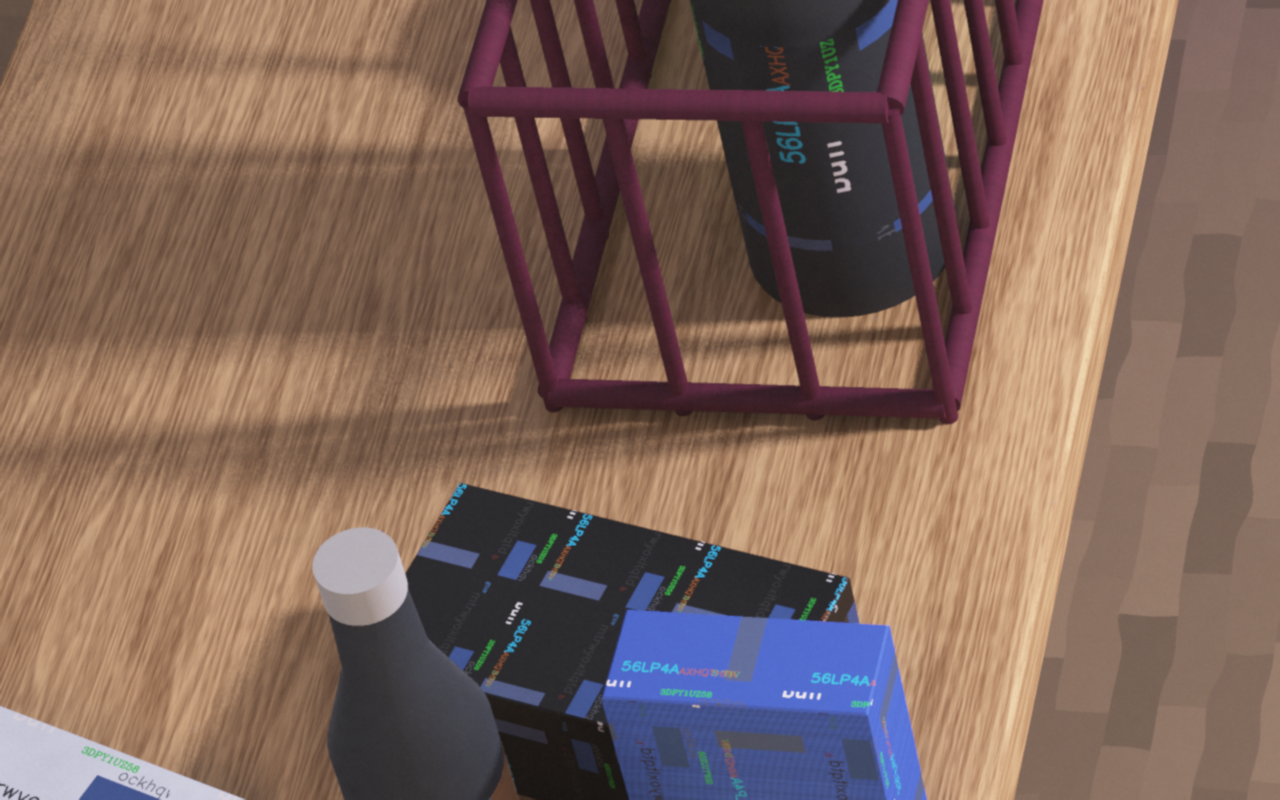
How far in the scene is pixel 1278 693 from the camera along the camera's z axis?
2.862 m

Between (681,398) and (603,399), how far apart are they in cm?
3.3

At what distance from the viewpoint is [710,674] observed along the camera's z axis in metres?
1.919

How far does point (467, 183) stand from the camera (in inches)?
91.75

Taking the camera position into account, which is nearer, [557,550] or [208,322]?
[557,550]

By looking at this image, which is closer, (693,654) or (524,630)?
(693,654)

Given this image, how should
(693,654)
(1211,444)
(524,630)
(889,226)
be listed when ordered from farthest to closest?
(1211,444) → (889,226) → (524,630) → (693,654)

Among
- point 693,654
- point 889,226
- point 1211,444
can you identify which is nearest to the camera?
point 693,654

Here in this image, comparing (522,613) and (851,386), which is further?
(851,386)

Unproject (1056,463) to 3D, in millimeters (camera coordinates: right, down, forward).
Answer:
(165, 25, 2167)

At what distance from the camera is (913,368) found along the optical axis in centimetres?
221.4

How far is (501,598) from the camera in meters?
2.086

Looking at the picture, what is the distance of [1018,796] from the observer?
2846 mm

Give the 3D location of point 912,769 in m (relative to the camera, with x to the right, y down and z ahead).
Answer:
(0.098, 0.133, 1.967)

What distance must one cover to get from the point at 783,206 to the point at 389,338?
0.187 metres

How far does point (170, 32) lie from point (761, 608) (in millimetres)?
507

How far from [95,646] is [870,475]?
31.7cm

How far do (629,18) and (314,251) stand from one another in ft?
0.546

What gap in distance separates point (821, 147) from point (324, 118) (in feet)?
0.963

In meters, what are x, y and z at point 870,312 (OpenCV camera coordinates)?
(0.094, -0.036, 2.238)

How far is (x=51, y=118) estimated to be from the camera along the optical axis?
2403mm

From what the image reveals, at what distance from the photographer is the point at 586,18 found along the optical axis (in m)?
2.262

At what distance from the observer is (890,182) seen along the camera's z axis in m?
2.192
